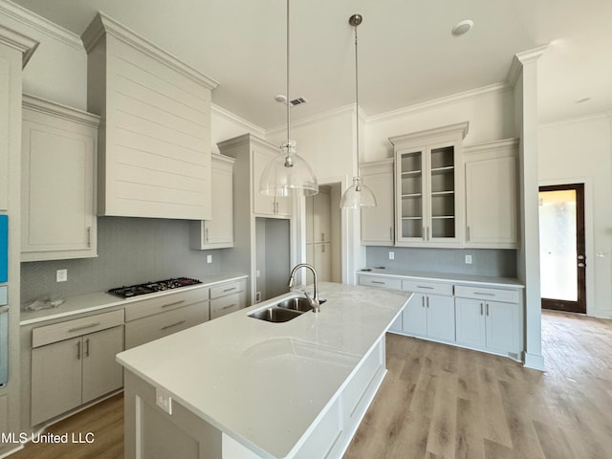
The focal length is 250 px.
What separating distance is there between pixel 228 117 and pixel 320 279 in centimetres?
330

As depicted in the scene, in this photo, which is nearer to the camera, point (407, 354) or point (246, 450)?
point (246, 450)

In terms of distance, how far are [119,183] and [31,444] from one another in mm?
1986

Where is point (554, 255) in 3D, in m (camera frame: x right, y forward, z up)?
(4.37, 4.46, -0.46)

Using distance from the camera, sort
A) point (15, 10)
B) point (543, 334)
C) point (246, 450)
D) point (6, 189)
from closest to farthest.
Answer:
point (246, 450), point (6, 189), point (15, 10), point (543, 334)

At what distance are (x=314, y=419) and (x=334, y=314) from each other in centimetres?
105

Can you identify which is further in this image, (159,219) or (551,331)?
(551,331)

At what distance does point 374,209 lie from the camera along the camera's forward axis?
380 cm

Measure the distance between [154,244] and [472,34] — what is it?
3916 millimetres

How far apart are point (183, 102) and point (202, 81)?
401 mm

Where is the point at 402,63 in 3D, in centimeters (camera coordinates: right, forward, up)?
(105, 278, 182)

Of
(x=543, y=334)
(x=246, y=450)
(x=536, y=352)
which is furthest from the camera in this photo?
(x=543, y=334)

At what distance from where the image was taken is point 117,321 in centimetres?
218

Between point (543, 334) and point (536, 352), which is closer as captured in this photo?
point (536, 352)

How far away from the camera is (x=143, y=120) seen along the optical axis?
240cm

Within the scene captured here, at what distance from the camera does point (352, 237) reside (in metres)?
3.77

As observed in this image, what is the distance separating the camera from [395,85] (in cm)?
320

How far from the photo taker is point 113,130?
220 centimetres

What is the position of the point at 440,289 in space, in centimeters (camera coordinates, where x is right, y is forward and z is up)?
(170, 321, -76)

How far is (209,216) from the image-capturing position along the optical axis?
3.04m

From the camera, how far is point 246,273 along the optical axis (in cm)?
350

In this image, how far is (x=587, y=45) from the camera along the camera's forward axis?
2.50m

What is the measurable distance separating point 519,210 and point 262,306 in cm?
306
